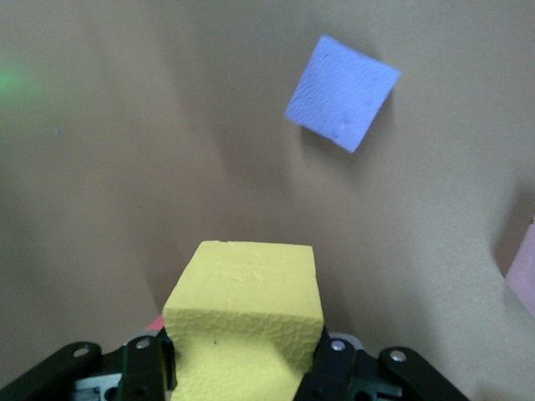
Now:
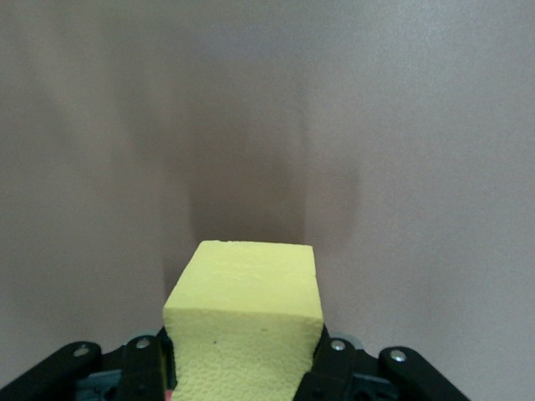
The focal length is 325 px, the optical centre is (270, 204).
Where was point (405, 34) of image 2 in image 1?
[197, 140]
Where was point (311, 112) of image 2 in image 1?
[176, 187]
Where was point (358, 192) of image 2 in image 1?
[210, 217]
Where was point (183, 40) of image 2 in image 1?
[114, 172]
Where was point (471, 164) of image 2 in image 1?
[251, 188]
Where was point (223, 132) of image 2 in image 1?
[145, 207]
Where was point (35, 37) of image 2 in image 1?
[59, 189]
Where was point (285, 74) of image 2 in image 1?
[159, 173]
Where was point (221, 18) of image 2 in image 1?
[125, 157]
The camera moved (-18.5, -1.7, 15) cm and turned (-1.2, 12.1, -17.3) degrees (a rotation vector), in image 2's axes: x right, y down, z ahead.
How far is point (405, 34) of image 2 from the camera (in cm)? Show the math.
Match in image 1: (197, 140)
Lens distortion: small
With the camera's turn undone = (197, 140) rotated by (1.2, -12.1, 17.3) degrees = (147, 97)
Disparity in x = 147 − 405 = -258 px
Pixels from centre = 147 − 270 = -123 px
Depth = (focal length × move right − pixels from centre × move ahead) / disparity = (325 × (-18.5) − (-123) × 15) / (-258) = (-6012.5 − (-1845)) / (-258) = -4167.5 / (-258) = 16.2 cm
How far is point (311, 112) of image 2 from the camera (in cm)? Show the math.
Match in image 1: (176, 187)
Lens distortion: small
With the camera's turn undone = (176, 187) rotated by (1.2, -12.1, 17.3) degrees = (108, 138)
Disparity in x = 108 − 311 = -203 px
Pixels from centre = 108 − 270 = -162 px
Depth = (focal length × move right − pixels from centre × move ahead) / disparity = (325 × (-18.5) − (-162) × 15) / (-203) = (-6012.5 − (-2430)) / (-203) = -3582.5 / (-203) = 17.6 cm
